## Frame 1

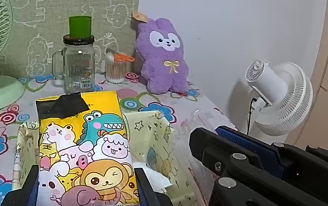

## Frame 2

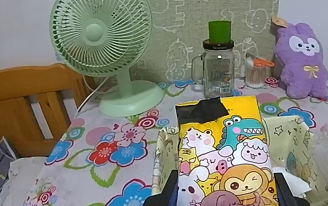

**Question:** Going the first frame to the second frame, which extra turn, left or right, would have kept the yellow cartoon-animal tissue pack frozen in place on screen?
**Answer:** Right

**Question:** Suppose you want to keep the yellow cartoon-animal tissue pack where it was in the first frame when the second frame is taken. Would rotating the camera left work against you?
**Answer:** Yes

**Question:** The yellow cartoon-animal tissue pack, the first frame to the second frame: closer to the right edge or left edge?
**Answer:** Right edge

